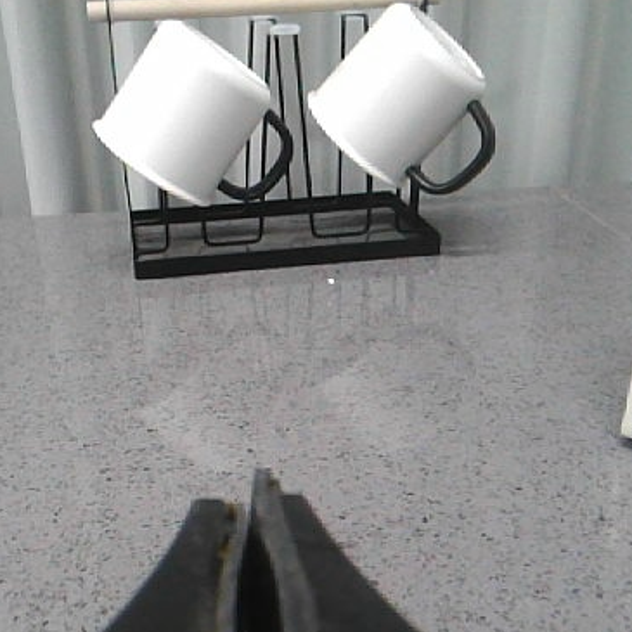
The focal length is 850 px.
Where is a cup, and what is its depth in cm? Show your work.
Pixel: (191, 104)
Endpoints: (130, 74), (280, 179)
Span in pixels = sqrt((280 - 130)^2 + (179 - 74)^2) = 183 px
Physical span: about 12.3 cm
Distance = focal length * physical span / span in pixels = 850 * 12.3 / 183 = 57.1 cm
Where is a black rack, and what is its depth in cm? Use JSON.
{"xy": [309, 229], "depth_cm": 69.0}
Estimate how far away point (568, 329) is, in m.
0.50
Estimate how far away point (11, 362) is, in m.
0.49
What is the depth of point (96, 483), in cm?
37.6
